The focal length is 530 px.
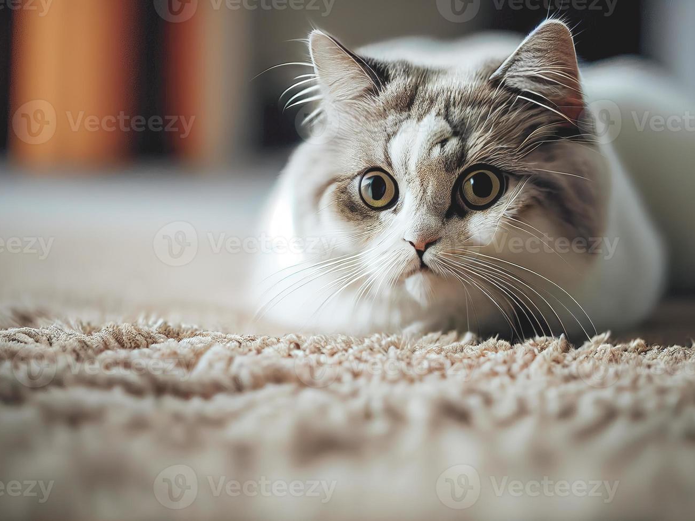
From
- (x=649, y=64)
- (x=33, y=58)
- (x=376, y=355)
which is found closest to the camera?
(x=376, y=355)

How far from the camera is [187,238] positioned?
1792 mm

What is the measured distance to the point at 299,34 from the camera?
4345 mm

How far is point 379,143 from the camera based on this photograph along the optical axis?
82 cm

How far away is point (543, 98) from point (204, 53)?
4.10 metres

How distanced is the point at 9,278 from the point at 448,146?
42.1 inches

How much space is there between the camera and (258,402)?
52 centimetres

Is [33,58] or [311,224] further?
[33,58]

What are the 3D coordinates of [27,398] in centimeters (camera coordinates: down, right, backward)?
(13, -31, -51)

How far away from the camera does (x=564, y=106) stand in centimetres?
81

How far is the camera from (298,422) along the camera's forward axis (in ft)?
1.56

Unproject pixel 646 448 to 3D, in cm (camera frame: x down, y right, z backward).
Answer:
(16, 26, -45)

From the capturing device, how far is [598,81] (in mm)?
1335

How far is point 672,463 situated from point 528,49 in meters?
0.59

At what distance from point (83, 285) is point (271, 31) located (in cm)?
392

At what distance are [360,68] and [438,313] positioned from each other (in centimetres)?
41

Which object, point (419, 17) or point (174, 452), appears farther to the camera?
point (419, 17)

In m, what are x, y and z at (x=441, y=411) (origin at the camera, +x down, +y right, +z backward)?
(0.14, 0.09, -0.50)

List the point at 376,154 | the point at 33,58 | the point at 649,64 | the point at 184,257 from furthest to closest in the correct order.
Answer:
the point at 33,58
the point at 649,64
the point at 184,257
the point at 376,154

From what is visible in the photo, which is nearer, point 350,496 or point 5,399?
point 350,496

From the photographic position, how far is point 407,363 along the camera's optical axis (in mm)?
640

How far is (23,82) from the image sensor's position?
12.7 ft

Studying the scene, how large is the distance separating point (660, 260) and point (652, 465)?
866 millimetres
